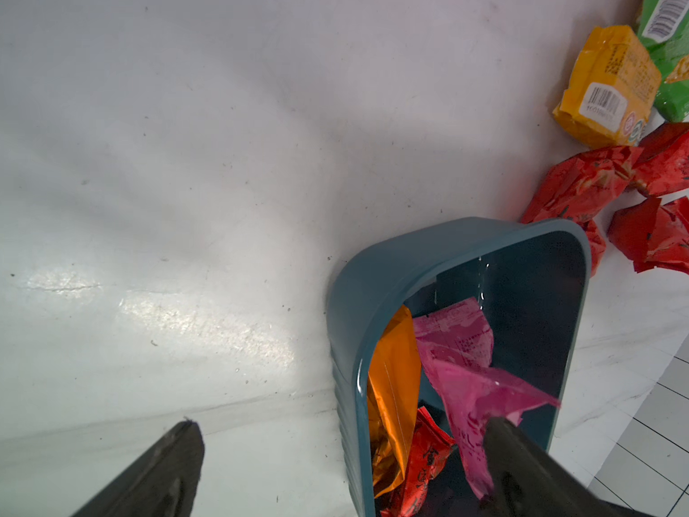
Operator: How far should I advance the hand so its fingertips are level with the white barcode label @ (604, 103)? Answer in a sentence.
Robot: The forward distance from the fingertips along the approach axis to the white barcode label @ (604, 103) is 6 in.
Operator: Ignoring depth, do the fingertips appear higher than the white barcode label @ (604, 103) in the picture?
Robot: No.
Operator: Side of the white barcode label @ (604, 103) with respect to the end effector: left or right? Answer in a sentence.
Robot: The side of the gripper that the white barcode label @ (604, 103) is on is the right.
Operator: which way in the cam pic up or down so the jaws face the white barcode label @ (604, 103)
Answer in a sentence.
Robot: To be aimed dead at the white barcode label @ (604, 103), I should move in my camera view up.
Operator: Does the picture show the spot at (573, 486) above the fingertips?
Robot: No.
